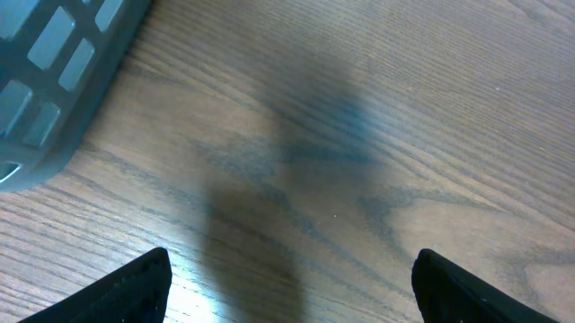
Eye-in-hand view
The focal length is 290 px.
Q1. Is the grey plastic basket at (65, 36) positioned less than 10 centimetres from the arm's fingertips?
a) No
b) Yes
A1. a)

